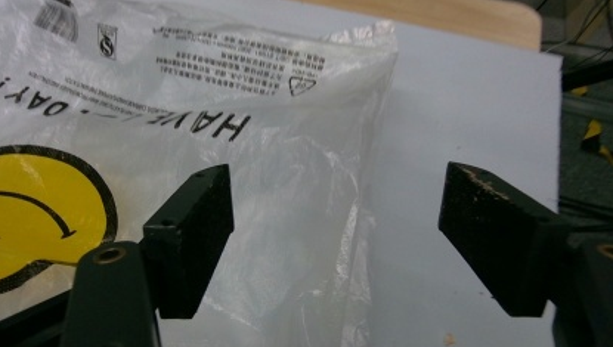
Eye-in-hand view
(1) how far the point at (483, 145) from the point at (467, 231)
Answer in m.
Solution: Estimated: 0.113 m.
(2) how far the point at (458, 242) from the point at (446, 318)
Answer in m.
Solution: Estimated: 0.058 m.
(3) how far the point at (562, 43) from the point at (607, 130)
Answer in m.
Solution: Estimated: 0.328 m.
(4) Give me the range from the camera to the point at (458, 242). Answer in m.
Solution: The camera is 0.099 m from the point at (458, 242).
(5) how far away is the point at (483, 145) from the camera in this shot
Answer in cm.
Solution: Roughly 18.6 cm from the viewpoint.
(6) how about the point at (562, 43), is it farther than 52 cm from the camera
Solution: yes
